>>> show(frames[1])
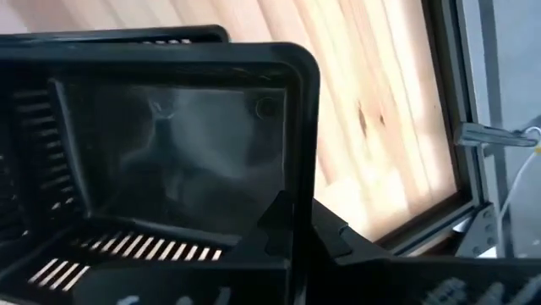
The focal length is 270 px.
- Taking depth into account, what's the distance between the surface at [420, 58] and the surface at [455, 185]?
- ~15.3 cm
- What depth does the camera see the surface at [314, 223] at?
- ~7.7 cm
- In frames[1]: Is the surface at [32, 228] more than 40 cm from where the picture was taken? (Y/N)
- N
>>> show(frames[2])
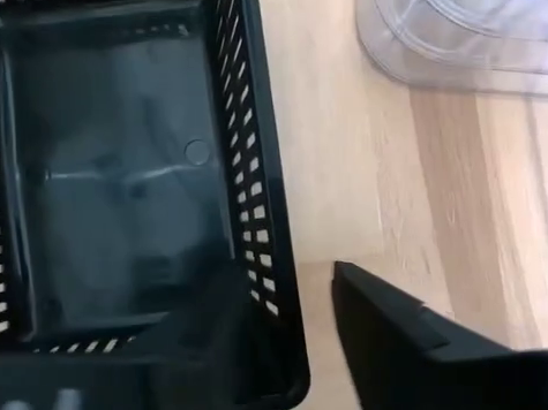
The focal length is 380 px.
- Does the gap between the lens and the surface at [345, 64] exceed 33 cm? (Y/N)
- N
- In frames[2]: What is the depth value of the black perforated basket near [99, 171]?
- ~14.0 cm
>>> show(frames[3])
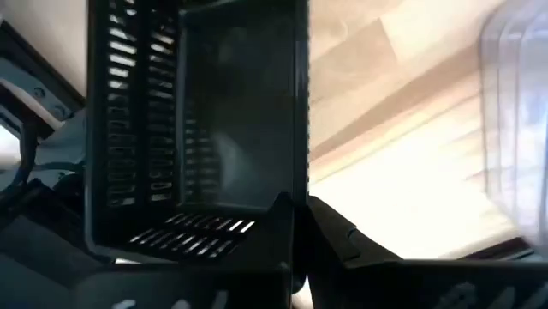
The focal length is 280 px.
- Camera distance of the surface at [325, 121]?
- ~28.1 cm
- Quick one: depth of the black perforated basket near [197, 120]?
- ~17.9 cm
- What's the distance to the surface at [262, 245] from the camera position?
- ~6.5 cm
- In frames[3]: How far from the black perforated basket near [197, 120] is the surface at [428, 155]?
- ~25.3 cm
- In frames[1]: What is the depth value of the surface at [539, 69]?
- ~29.3 cm
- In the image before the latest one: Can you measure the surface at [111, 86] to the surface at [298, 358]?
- ~12.1 cm
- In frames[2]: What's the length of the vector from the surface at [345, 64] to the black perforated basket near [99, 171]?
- ~10.7 cm
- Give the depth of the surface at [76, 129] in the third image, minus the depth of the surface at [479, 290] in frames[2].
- 10.6 cm
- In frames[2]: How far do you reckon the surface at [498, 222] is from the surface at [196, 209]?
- ~12.2 cm
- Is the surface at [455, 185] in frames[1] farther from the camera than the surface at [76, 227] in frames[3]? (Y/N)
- Y
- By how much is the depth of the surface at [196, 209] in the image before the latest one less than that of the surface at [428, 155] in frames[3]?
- 16.0 cm
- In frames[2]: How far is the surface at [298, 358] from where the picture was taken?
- ~9.0 cm
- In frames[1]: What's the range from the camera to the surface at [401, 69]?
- ~24.7 cm
